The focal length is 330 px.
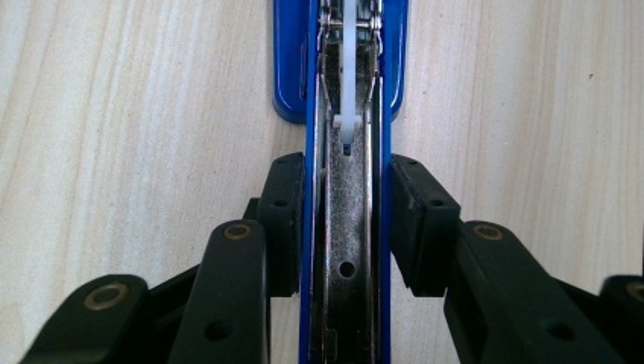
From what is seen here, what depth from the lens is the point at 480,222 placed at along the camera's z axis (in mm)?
73

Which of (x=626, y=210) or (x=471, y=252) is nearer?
(x=471, y=252)

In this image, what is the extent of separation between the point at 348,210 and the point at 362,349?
0.034 meters

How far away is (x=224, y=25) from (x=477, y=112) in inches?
4.30

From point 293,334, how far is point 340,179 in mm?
68

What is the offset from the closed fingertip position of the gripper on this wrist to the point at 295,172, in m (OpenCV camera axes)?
(-0.017, -0.005, -0.024)

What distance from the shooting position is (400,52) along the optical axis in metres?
0.120

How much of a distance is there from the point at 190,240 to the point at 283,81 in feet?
0.222

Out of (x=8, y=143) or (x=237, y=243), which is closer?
(x=237, y=243)

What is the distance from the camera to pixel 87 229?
120 mm

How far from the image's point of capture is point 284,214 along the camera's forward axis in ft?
0.238

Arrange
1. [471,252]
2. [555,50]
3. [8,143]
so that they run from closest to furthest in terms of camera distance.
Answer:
[471,252] < [8,143] < [555,50]

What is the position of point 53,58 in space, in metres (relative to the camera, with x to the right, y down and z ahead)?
(-0.102, -0.047, 0.125)

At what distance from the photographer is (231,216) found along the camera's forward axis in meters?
0.125

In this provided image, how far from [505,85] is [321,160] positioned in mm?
98

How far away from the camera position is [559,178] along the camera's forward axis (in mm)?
136

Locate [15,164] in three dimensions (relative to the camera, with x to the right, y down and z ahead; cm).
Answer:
(-11.3, -0.7, 12.0)

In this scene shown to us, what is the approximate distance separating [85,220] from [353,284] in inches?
4.05

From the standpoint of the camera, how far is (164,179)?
0.407 ft

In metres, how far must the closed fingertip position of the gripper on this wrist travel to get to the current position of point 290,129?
0.036

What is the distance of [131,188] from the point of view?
0.403ft

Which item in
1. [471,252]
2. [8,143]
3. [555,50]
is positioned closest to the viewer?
[471,252]

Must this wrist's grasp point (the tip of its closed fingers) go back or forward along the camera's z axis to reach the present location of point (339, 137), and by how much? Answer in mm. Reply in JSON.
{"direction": "back", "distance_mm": 23}

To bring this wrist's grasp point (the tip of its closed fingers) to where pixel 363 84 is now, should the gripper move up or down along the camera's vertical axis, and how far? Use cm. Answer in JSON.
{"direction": "up", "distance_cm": 2.9}

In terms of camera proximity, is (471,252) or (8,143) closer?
(471,252)

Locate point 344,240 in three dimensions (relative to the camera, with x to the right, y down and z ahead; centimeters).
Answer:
(0.6, 1.5, 8.4)

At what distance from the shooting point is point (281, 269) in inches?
3.01
